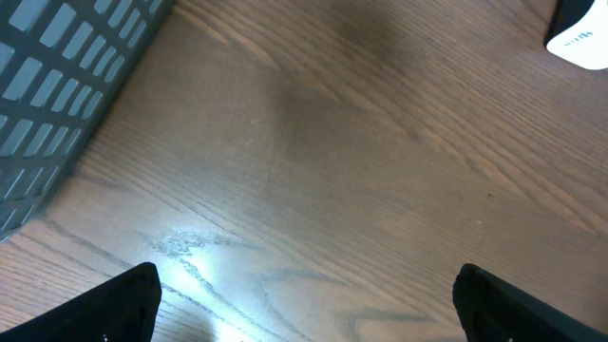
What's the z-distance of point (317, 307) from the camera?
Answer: It's about 0.341 m away.
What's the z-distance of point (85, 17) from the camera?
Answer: It's about 0.191 m away.
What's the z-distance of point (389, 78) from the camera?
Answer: It's about 0.355 m away.
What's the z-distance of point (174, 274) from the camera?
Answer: It's about 0.319 m away.
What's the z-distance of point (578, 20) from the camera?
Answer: It's about 0.341 m away.
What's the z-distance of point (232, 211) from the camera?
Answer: It's about 0.328 m away.
